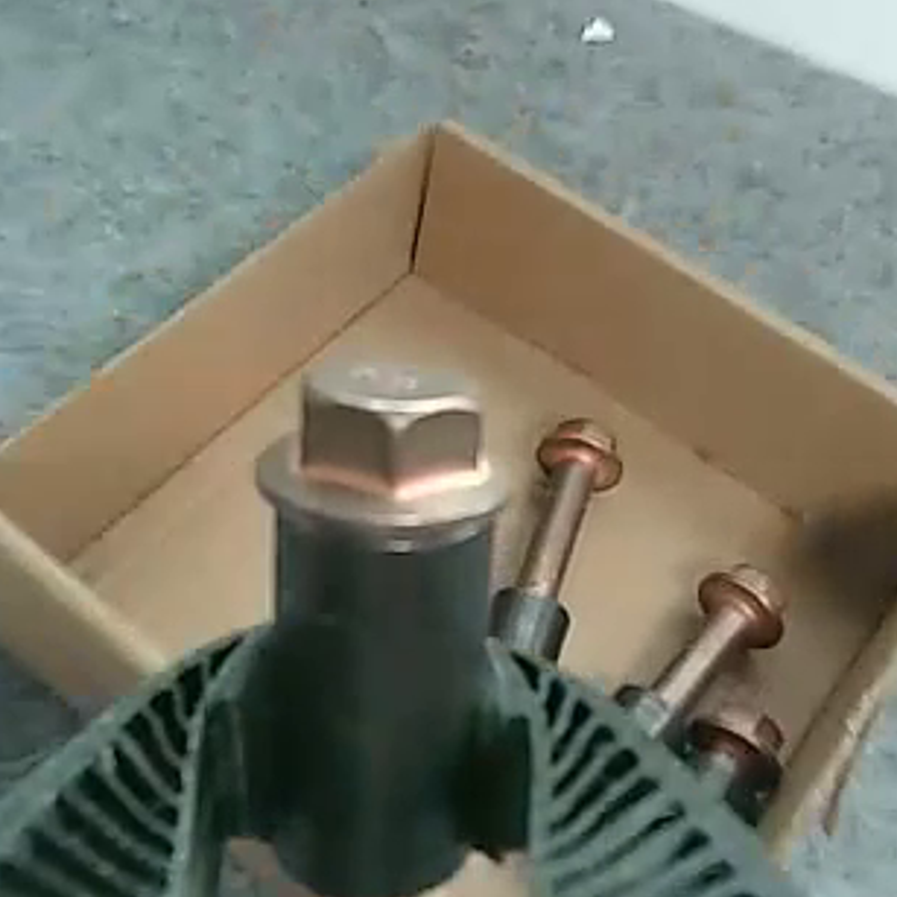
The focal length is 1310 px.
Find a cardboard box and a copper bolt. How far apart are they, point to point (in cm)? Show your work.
Cardboard box: at (109, 533), depth: about 29.0 cm
Copper bolt: at (577, 457), depth: about 30.4 cm
Difference across the image: about 10.6 cm
Depth difference = 30.4 - 29.0 = 1.4 cm
Straight-line distance = sqrt(difference across the image^2 + depth difference^2) = sqrt(10.6^2 + 1.4^2) = 10.7 cm
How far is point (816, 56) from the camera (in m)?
0.431
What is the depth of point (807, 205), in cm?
39.0
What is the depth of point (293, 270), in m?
0.300
